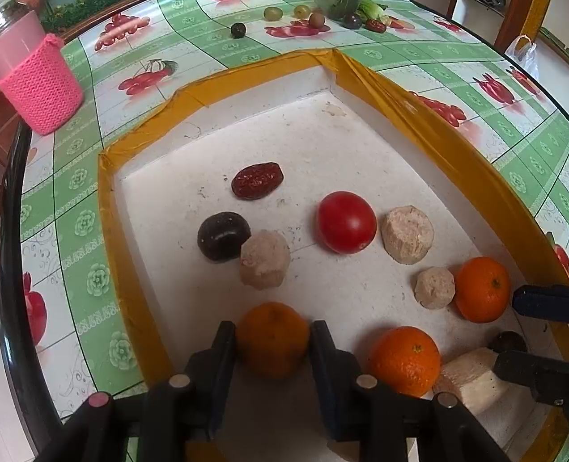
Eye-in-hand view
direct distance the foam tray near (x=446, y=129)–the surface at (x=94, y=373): 24.7 centimeters.
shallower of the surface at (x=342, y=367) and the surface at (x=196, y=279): The surface at (x=342, y=367).
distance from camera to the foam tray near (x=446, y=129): 13.5 centimeters.
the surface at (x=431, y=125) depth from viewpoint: 14.3 centimeters.
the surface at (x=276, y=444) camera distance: 9.9 centimeters.
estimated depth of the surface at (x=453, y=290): 12.0 centimeters.
